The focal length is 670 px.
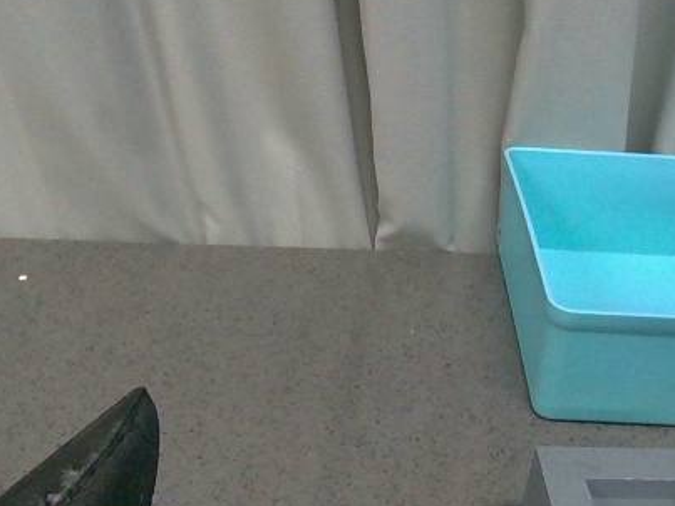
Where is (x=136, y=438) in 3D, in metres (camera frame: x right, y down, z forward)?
(-0.027, 0.025, 0.089)

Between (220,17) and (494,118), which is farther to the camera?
(494,118)

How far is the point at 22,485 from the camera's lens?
7.6 centimetres

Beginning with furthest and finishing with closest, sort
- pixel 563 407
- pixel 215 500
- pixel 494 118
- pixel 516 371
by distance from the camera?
pixel 494 118 → pixel 516 371 → pixel 563 407 → pixel 215 500

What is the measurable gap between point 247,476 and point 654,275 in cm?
41.6

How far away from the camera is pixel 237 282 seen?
60.2 centimetres

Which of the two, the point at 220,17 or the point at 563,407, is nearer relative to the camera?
the point at 563,407

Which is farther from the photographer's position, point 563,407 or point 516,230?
point 516,230

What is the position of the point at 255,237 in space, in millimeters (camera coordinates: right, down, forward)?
(-79, -15, 653)

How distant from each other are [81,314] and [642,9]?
52.0 centimetres

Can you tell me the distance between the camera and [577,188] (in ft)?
1.989

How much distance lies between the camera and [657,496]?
0.320 m

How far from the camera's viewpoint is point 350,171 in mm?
601

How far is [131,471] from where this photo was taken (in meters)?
0.087

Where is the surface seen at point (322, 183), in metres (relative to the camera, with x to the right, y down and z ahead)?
(-0.013, -0.063, 0.616)

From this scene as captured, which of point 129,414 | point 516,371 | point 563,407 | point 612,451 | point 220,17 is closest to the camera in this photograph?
point 129,414

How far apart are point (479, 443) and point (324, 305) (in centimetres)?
18.9

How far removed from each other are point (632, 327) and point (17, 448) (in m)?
0.397

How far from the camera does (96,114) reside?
0.592 meters

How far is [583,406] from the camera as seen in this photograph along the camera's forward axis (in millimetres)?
439

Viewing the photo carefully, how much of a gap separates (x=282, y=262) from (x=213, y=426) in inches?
8.36

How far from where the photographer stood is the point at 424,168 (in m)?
0.587

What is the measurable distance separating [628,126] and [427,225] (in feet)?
0.658
